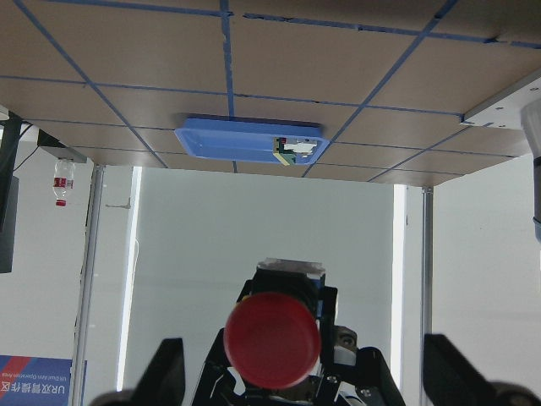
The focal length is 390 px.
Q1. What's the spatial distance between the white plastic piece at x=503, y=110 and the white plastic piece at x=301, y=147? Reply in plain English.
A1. The white plastic piece at x=503, y=110 and the white plastic piece at x=301, y=147 are 0.393 m apart.

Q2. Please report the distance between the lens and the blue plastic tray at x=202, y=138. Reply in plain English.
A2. The image puts the blue plastic tray at x=202, y=138 at a depth of 0.961 m.

